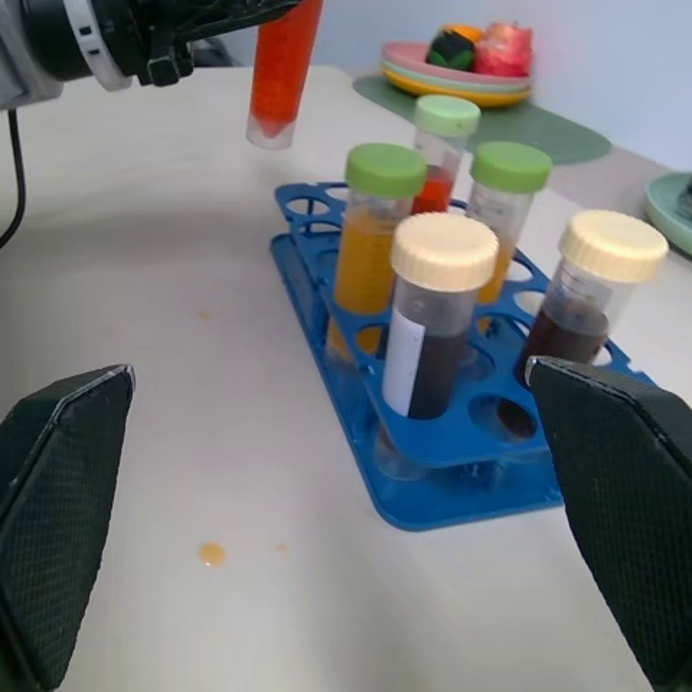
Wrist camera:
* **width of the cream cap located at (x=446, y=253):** 33 mm
